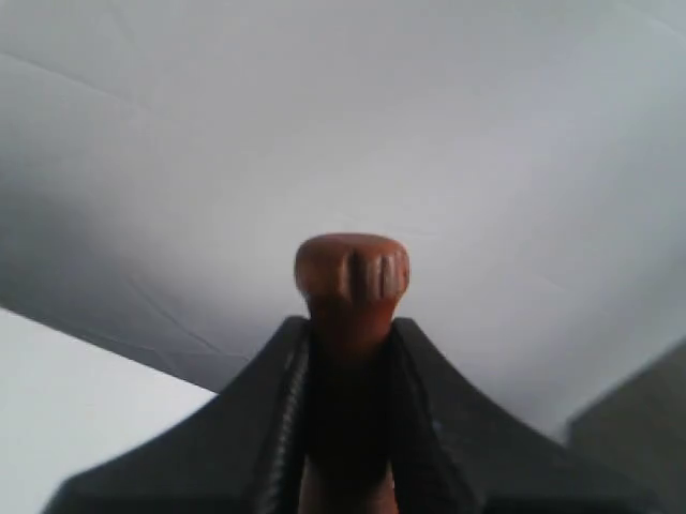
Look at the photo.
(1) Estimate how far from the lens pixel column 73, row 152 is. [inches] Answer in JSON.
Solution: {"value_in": 17.5}
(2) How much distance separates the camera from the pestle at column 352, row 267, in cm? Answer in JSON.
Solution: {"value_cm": 10.3}
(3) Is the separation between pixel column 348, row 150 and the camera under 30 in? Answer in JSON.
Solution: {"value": true}
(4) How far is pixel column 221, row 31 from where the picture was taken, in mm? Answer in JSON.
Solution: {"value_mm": 382}
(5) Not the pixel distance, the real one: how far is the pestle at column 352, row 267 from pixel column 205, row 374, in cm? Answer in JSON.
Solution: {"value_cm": 52.6}
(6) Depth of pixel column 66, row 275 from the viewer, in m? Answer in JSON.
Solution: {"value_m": 0.514}
